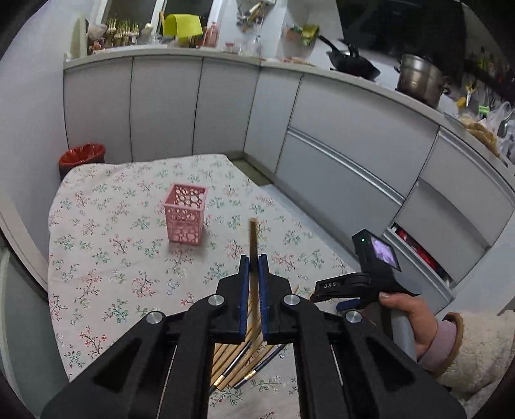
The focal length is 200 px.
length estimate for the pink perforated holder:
0.124 metres
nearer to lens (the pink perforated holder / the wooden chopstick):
the wooden chopstick
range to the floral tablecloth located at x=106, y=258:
0.312 metres
